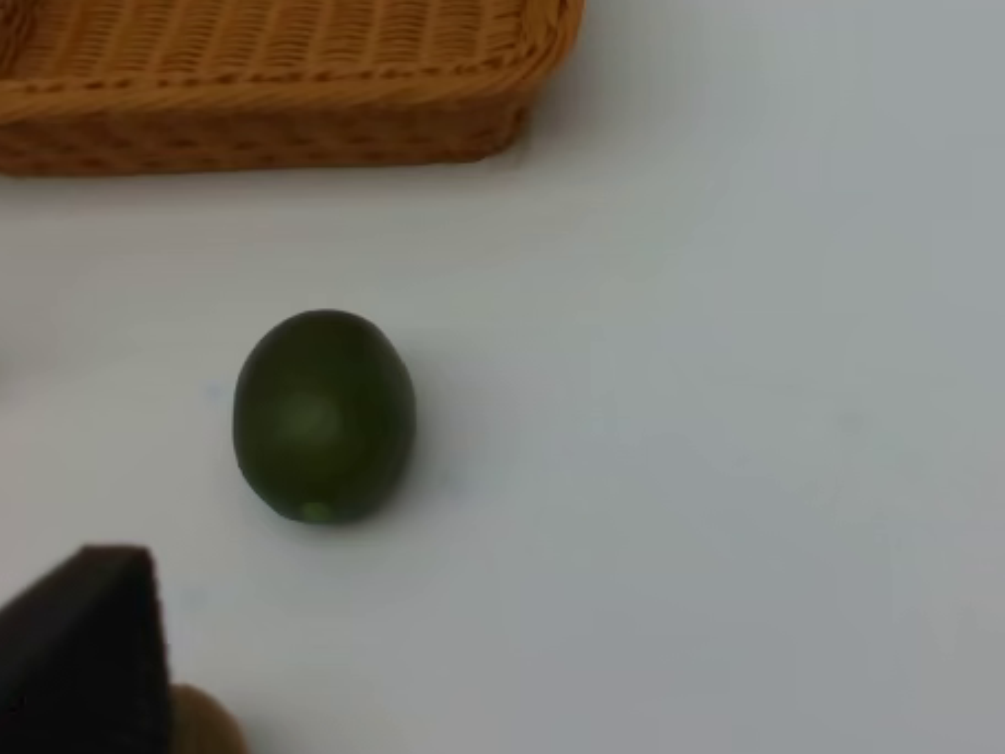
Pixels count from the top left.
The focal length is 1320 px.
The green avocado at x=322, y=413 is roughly 5.7 cm across.
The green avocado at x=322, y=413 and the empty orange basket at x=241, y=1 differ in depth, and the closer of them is the green avocado.
